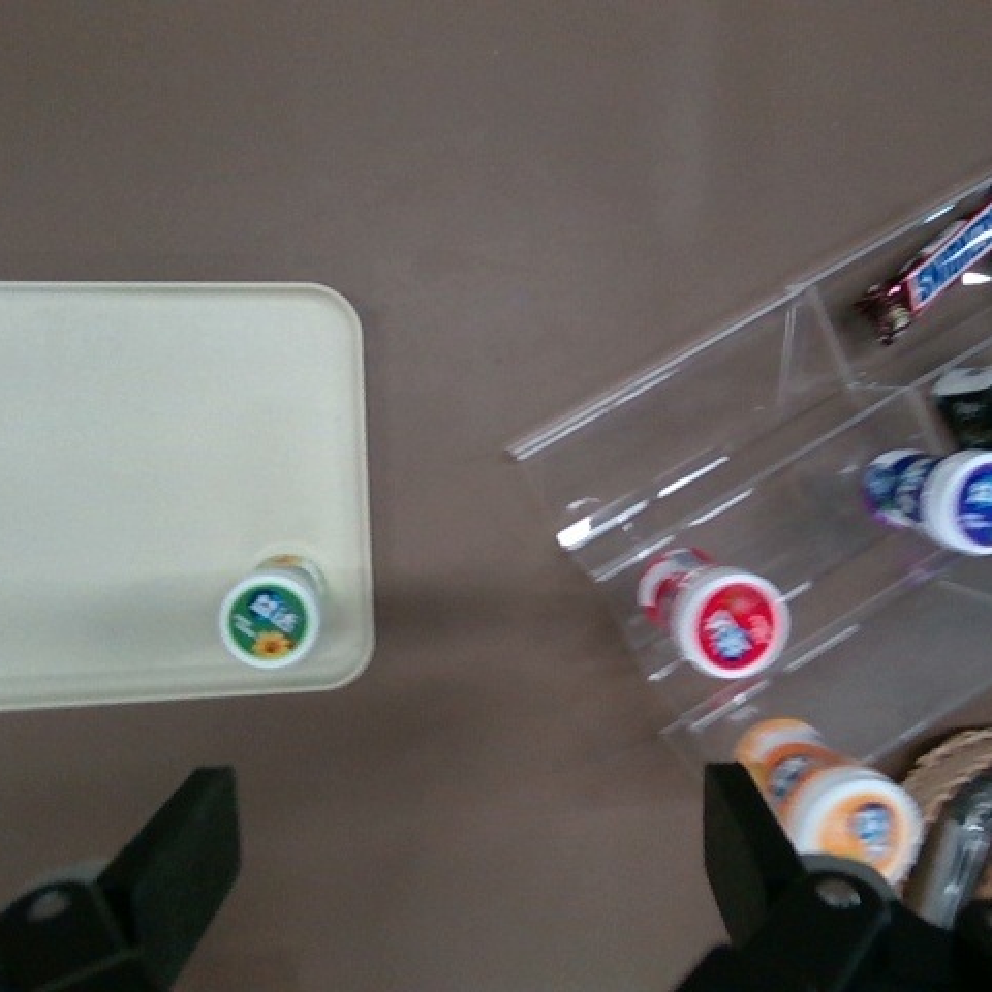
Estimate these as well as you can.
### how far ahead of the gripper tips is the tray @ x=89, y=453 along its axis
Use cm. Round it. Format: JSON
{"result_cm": 35}

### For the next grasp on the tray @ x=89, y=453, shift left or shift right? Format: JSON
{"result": "left"}

